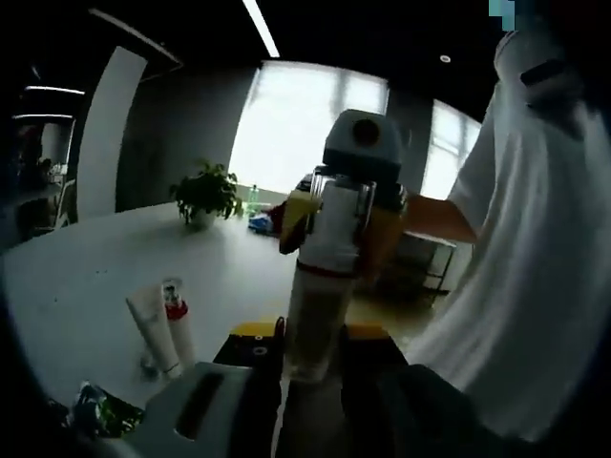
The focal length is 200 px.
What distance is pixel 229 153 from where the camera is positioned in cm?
233.8

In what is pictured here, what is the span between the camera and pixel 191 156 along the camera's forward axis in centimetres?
233.9

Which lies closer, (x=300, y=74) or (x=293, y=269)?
(x=293, y=269)

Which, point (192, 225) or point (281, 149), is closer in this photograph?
point (192, 225)

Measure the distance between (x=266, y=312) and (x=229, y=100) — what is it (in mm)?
2764

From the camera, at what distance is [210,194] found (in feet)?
2.899

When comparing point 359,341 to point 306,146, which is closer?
point 359,341

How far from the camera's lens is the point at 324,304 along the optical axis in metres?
0.096

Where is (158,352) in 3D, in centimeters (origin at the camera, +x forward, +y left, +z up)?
(18.1, 21.3, -17.4)

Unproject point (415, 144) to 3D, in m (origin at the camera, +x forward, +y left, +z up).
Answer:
(2.139, -1.339, 1.057)

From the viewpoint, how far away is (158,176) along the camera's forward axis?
93.87 inches

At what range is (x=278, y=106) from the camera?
2216mm

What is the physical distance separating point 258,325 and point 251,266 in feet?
2.090

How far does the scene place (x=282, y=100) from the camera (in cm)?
219.6

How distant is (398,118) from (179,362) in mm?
2795

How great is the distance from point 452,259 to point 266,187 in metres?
2.661

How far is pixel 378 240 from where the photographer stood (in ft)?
0.344

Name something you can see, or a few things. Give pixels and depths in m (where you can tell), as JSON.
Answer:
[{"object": "potted plant", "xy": [206, 197], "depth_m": 0.881}, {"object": "white shirt", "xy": [536, 286]}, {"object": "white table", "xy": [87, 277]}, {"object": "tall bottle", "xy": [316, 320], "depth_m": 0.096}, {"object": "green packet", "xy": [94, 411]}]
